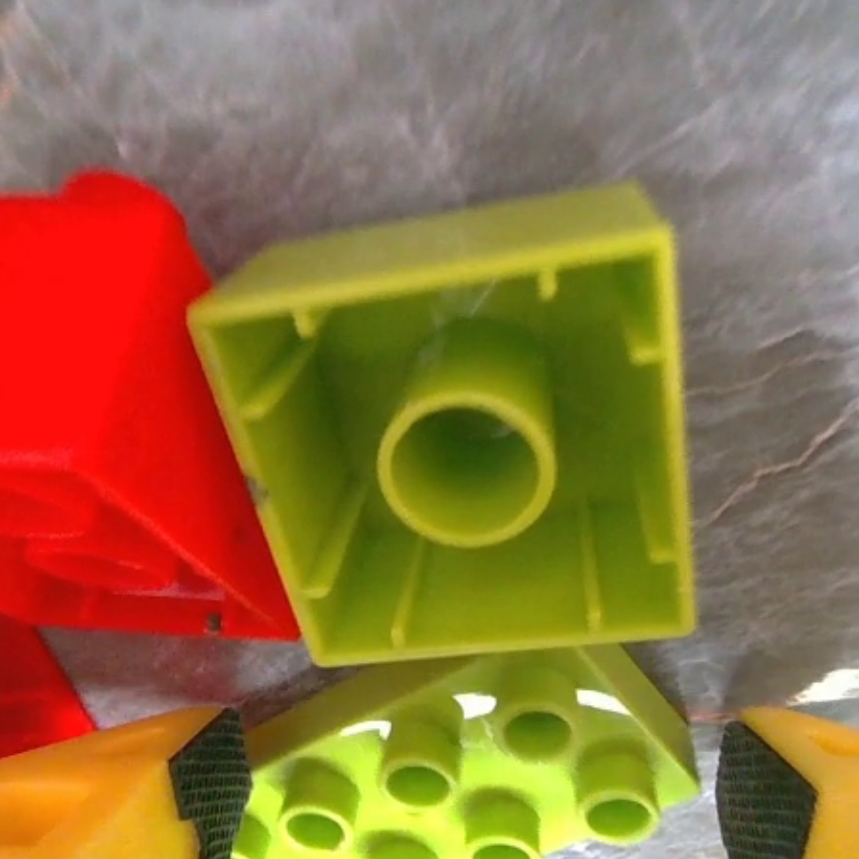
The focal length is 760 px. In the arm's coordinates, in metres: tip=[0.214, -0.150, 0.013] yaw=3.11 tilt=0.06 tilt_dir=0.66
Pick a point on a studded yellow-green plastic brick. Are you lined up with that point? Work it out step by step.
Studded yellow-green plastic brick: pixel (461, 777)
Where the gripper would land: (479, 741)
Error right in the picture ≈ -0.002 m
Error up in the picture ≈ 0.000 m
Picture right, in the arm's axes = (cos(yaw), sin(yaw)) = (cos(3.11), sin(3.11)) = (-1.000, 0.032)
Picture up, in the arm's axes = (-sin(yaw), cos(yaw)) = (-0.032, -1.000)
Move = error right × picture right + error up × picture up = -0.002 × (-1.000, 0.032) + 0.000 × (-0.032, -1.000) = (0.002, 0.000) m
Target = tip + move = (0.214, -0.150) + (0.002, 0.000) = (0.216, -0.150) m
Distance to move = √(0.002² + 0.000²) = 0.002 m
Lined up (within 0.02 m)? 0.002 < 0.02, so yes
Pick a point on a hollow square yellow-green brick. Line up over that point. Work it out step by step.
Hollow square yellow-green brick: pixel (461, 441)
Where the gripper would land: (479, 741)
Error right in the picture ≈ 0.000 m
Error up in the picture ≈ 0.044 m
Picture right, in the arm's axes = (cos(yaw), sin(yaw)) = (cos(3.11), sin(3.11)) = (-1.000, 0.032)
Picture up, in the arm's axes = (-sin(yaw), cos(yaw)) = (-0.032, -1.000)
Move = error right × picture right + error up × picture up = 0.000 × (-1.000, 0.032) + 0.044 × (-0.032, -1.000) = (-0.001, -0.044) m
Target = tip + move = (0.214, -0.150) + (-0.001, -0.044) = (0.213, -0.194) m
Distance to move = √((-0.001)² + (-0.044)²) = 0.044 m
Lined up already (within 0.02 m)? 0.044 ≥ 0.02, so no
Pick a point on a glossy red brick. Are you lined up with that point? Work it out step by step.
Glossy red brick: pixel (39, 422)
Where the gripper would land: (479, 741)
Error right in the picture ≈ -0.023 m
Error up in the picture ≈ 0.057 m
Picture right, in the arm's axes = (cos(yaw), sin(yaw)) = (cos(3.11), sin(3.11)) = (-1.000, 0.032)
Picture up, in the arm's axes = (-sin(yaw), cos(yaw)) = (-0.032, -1.000)
Move = error right × picture right + error up × picture up = -0.023 × (-1.000, 0.032) + 0.057 × (-0.032, -1.000) = (0.021, -0.058) m
Target = tip + move = (0.214, -0.150) + (0.021, -0.058) = (0.235, -0.208) m
Distance to move = √(0.021² + (-0.058)²) = 0.062 m
Lined up (within 0.02 m)? 0.062 ≥ 0.02, so no
